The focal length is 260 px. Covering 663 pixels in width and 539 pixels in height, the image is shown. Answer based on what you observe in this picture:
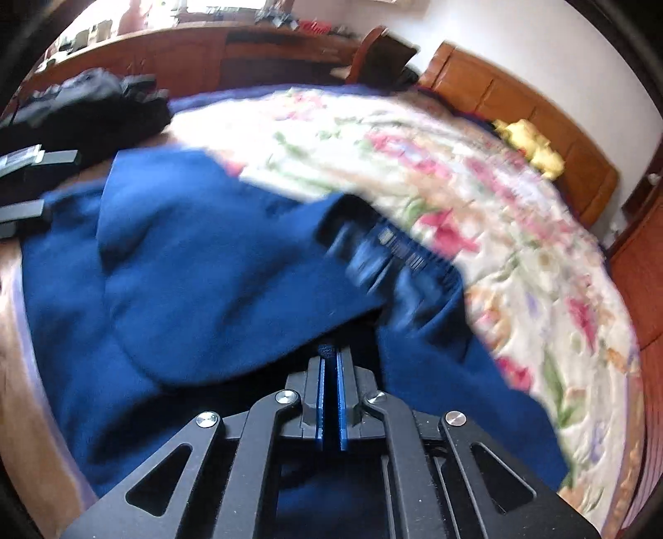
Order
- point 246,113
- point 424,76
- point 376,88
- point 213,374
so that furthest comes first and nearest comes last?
point 424,76 > point 376,88 > point 246,113 > point 213,374

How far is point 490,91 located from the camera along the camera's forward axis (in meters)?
0.96

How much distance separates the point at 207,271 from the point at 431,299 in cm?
17.2

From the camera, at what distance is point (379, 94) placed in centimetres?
85.5

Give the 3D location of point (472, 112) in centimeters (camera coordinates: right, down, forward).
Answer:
(83.8, -101.2, 108.5)

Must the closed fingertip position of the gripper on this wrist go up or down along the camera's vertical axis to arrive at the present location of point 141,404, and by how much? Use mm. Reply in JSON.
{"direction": "down", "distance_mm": 21}

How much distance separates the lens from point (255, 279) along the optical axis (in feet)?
0.42

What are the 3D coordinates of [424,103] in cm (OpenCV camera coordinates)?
(47.0, -90.0, 98.3)

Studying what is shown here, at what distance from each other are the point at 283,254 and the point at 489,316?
24.3 cm

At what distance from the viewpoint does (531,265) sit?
35.5cm

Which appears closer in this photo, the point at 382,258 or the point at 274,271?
the point at 274,271

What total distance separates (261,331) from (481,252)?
13.07 inches

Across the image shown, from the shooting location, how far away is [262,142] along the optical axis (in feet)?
1.12

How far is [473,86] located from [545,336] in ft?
5.14

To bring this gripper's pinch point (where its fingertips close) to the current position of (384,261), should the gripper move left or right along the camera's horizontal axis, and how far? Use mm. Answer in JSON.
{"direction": "right", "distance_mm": 45}

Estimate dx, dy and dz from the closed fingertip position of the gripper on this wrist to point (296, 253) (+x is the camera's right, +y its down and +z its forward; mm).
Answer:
(-22, -54, 20)

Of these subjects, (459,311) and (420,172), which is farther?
(420,172)

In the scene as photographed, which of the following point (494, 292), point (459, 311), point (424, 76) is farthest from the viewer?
point (424, 76)

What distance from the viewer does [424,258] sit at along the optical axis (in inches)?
8.95

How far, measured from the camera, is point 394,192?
1.133 ft

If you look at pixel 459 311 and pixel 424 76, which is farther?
pixel 424 76

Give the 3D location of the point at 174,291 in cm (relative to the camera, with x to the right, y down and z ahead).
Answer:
(-8.3, 0.4, 11.7)

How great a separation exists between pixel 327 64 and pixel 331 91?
2.672 feet

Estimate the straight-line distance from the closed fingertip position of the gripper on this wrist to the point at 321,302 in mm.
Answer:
27

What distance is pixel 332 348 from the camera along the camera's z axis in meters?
0.12

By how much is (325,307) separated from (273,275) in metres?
0.03

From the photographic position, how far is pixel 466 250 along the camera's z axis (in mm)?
314
